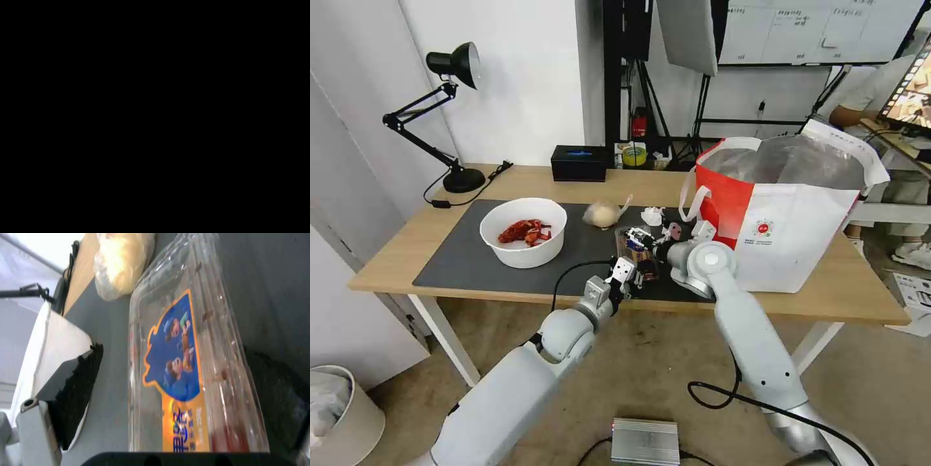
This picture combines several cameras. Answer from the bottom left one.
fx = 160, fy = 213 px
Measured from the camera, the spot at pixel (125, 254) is 21.4 centimetres away.
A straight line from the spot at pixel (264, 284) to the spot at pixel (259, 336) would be 3.2 centimetres long.
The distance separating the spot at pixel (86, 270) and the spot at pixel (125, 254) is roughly 37.8 centimetres.
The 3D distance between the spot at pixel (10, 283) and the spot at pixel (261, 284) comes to 111.9 centimetres.
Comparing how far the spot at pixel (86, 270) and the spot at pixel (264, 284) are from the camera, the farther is the spot at pixel (86, 270).
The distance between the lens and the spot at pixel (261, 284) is 12.2 centimetres.
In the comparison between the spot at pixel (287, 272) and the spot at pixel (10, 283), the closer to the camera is the spot at pixel (287, 272).
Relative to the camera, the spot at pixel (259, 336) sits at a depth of 11.6 centimetres.
